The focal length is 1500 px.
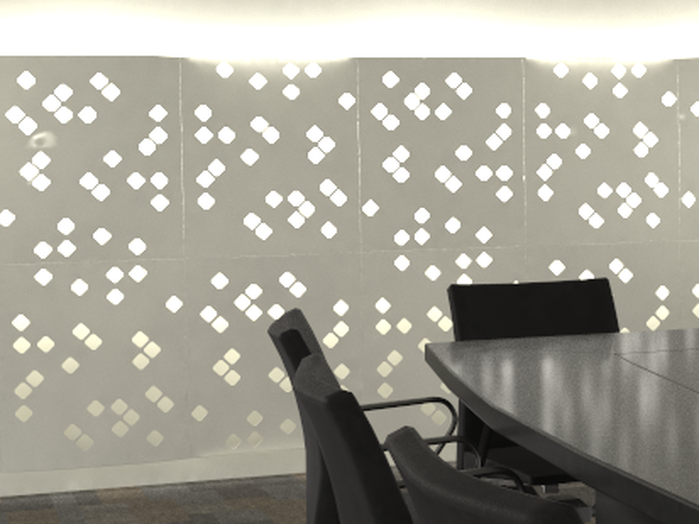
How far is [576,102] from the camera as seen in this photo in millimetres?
5223

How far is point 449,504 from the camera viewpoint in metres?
1.34

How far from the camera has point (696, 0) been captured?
548 centimetres

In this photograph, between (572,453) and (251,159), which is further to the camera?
(251,159)

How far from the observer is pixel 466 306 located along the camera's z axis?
3.53 metres

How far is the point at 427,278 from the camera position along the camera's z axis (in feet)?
16.8

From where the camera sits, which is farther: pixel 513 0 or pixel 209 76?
pixel 513 0

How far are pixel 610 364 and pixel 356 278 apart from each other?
226 centimetres

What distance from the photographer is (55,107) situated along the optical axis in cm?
485

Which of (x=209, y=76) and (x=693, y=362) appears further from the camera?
(x=209, y=76)

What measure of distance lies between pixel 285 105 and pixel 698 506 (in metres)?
3.44

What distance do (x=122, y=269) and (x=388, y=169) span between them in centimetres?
100

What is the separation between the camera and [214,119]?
4.86 m

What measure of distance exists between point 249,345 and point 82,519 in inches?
31.4

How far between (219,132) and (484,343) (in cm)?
192

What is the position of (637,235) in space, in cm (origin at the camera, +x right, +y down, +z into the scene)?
(102, -9, 529)

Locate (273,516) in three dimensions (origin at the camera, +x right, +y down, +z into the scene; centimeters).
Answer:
(-23, 76, 451)

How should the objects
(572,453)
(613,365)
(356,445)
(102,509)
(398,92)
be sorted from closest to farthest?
(356,445)
(572,453)
(613,365)
(102,509)
(398,92)

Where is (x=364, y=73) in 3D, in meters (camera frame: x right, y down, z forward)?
(0.05, -0.63, 4.99)

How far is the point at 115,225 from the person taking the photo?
4.80m

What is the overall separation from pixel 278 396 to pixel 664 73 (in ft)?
5.85

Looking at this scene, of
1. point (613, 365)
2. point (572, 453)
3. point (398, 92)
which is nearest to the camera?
point (572, 453)

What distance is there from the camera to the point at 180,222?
4843 mm
